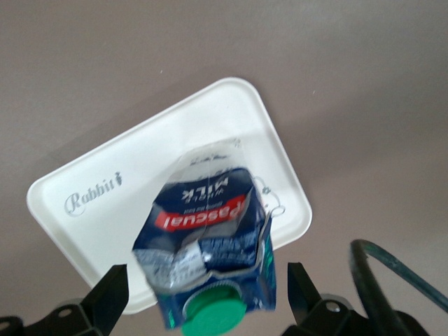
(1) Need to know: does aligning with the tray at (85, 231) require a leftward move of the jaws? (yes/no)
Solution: yes
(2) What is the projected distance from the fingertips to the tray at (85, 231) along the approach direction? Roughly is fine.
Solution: 0.18 m
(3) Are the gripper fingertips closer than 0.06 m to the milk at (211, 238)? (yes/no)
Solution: yes
